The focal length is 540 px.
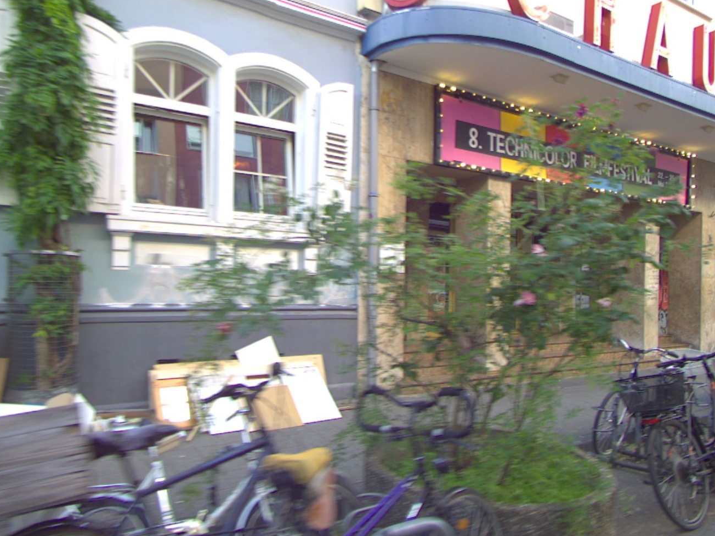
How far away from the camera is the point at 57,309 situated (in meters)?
4.46

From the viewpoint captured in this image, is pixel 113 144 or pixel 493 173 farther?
pixel 493 173

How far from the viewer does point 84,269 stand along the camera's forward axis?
15.9 feet

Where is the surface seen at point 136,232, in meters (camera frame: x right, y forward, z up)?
(-2.19, 5.22, 0.34)

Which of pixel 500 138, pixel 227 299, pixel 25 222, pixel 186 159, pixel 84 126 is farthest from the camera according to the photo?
pixel 186 159

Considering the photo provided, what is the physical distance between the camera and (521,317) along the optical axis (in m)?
2.82

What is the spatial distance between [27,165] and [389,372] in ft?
15.3

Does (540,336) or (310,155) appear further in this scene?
(310,155)

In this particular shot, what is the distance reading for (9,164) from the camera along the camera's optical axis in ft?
14.6

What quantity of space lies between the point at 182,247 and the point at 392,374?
3127mm

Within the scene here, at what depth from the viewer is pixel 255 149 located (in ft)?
20.8

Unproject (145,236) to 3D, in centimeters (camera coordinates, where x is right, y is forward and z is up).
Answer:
(-213, 527, 30)

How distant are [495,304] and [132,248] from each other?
3.75 metres

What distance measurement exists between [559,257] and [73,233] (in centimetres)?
423

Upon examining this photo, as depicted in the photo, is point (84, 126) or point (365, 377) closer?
point (84, 126)

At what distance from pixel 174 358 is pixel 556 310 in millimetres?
4040

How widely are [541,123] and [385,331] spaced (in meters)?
1.29

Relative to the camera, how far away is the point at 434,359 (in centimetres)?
321

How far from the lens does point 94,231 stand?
498 cm

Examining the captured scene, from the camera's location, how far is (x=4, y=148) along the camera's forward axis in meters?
4.50

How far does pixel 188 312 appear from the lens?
9.08ft

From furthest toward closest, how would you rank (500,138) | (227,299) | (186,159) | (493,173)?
(186,159), (493,173), (500,138), (227,299)

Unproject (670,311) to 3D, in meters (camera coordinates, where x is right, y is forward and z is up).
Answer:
(6.64, 12.04, -0.90)
